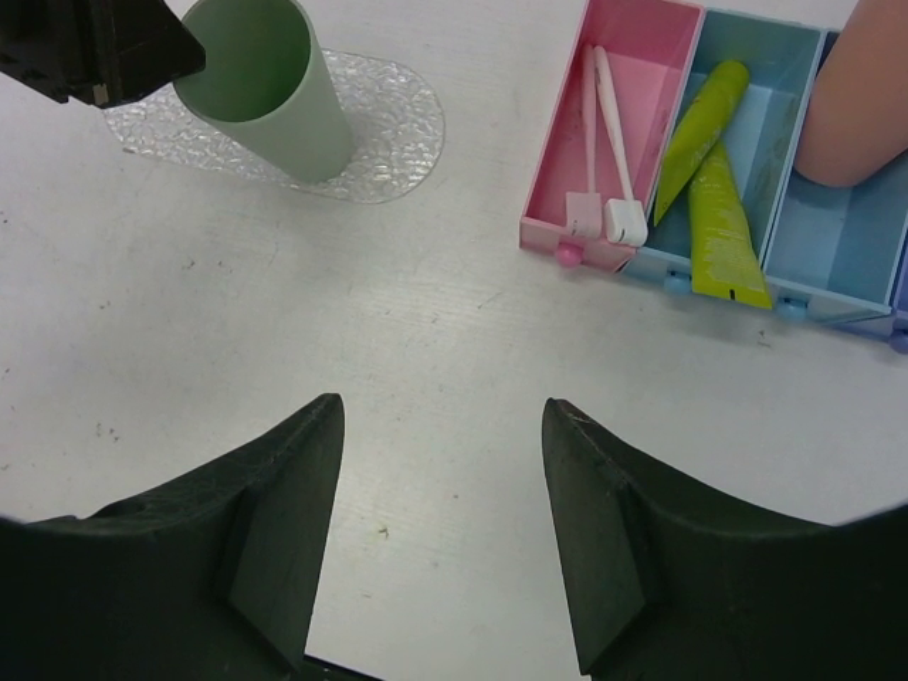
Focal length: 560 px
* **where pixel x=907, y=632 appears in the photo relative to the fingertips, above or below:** below
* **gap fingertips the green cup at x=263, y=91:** 33 cm
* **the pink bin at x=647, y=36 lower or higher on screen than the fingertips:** higher
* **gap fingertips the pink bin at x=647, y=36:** 36 cm
